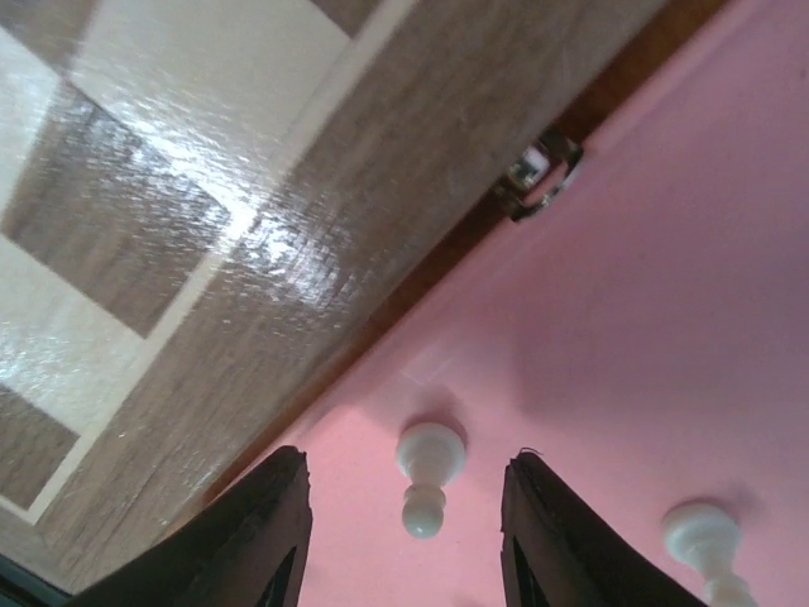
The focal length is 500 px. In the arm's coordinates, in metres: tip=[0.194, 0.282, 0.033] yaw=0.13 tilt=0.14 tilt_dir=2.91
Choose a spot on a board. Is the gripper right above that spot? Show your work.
Board: pixel (315, 229)
Where the gripper would land: (421, 422)
Gap right in the image ≈ -0.015 m
Gap up in the image ≈ 0.049 m
Image right, in the arm's axes = (cos(yaw), sin(yaw)) = (cos(0.13), sin(0.13)) = (0.992, 0.130)
Image up, in the arm's axes = (-sin(yaw), cos(yaw)) = (-0.130, 0.992)
Move = gap right × image right + gap up × image up = -0.015 × (0.992, 0.130) + 0.049 × (-0.130, 0.992) = (-0.021, 0.047) m
Goal = tip + move = (0.194, 0.282) + (-0.021, 0.047) = (0.173, 0.329) m
Length of the move = √((-0.021)² + 0.047²) = 0.051 m
Lined up (within 0.02 m)? 0.051 ≥ 0.02, so no
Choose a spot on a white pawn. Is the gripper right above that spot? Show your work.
White pawn: pixel (427, 478)
Where the gripper would land: (421, 422)
Gap right in the image ≈ 0.002 m
Gap up in the image ≈ -0.008 m
Image right, in the arm's axes = (cos(yaw), sin(yaw)) = (cos(0.13), sin(0.13)) = (0.992, 0.130)
Image up, in the arm's axes = (-sin(yaw), cos(yaw)) = (-0.130, 0.992)
Move = gap right × image right + gap up × image up = 0.002 × (0.992, 0.130) + (-0.008) × (-0.130, 0.992) = (0.003, -0.008) m
Goal = tip + move = (0.194, 0.282) + (0.003, -0.008) = (0.197, 0.274) m
Length of the move = √(0.003² + (-0.008)²) = 0.009 m
Lined up (within 0.02 m)? 0.009 < 0.02, so yes
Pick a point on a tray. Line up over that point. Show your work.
Tray: pixel (659, 253)
Where the gripper would land: (421, 422)
Gap right in the image ≈ 0.043 m
Gap up in the image ≈ 0.042 m
Image right, in the arm's axes = (cos(yaw), sin(yaw)) = (cos(0.13), sin(0.13)) = (0.992, 0.130)
Image up, in the arm's axes = (-sin(yaw), cos(yaw)) = (-0.130, 0.992)
Move = gap right × image right + gap up × image up = 0.043 × (0.992, 0.130) + 0.042 × (-0.130, 0.992) = (0.037, 0.047) m
Goal = tip + move = (0.194, 0.282) + (0.037, 0.047) = (0.231, 0.329) m
Length of the move = √(0.037² + 0.047²) = 0.060 m
Lined up already (within 0.02 m)? 0.060 ≥ 0.02, so no
